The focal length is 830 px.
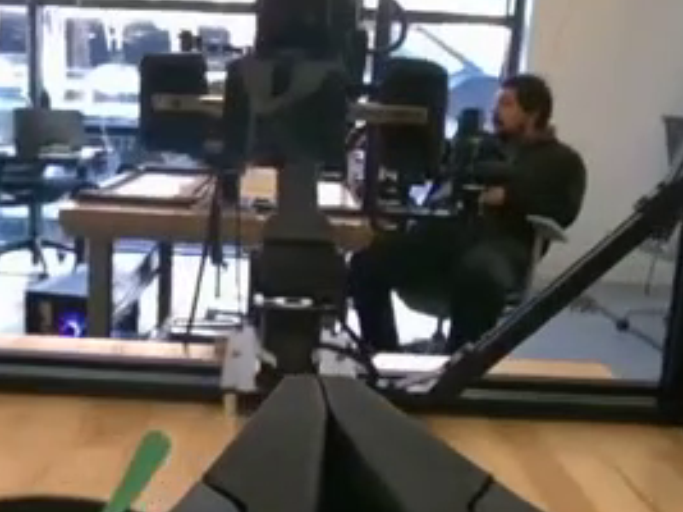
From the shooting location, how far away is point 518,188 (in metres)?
3.037

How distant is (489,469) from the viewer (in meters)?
0.661

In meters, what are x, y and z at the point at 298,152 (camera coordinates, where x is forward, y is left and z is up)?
(0.501, 0.028, 0.062)

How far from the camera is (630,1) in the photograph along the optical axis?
13.747 feet

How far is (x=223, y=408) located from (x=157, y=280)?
7.540 ft

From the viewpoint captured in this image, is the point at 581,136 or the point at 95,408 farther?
the point at 581,136

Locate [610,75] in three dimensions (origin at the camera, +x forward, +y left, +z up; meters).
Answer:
(4.216, -1.290, 0.876)

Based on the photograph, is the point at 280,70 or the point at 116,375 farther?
the point at 116,375

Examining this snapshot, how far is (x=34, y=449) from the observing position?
0.627m

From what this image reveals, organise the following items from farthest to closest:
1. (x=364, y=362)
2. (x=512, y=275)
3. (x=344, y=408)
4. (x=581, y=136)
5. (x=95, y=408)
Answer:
(x=581, y=136) > (x=512, y=275) > (x=364, y=362) > (x=95, y=408) > (x=344, y=408)

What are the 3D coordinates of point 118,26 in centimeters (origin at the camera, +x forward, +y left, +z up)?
(418.2, 115.0, 117.7)

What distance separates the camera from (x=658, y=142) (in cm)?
419.5

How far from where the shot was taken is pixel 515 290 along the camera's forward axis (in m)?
2.940

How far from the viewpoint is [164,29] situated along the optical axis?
419.7 cm

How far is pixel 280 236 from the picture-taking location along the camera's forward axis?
2.424 feet

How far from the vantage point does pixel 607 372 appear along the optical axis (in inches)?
34.66

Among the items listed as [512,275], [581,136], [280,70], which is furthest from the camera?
[581,136]

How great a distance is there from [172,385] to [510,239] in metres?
2.390

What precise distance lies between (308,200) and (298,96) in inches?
9.75

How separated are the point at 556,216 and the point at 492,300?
0.453 m

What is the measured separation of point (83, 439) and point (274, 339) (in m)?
0.196

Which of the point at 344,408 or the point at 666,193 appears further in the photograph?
the point at 666,193

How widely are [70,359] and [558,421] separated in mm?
464
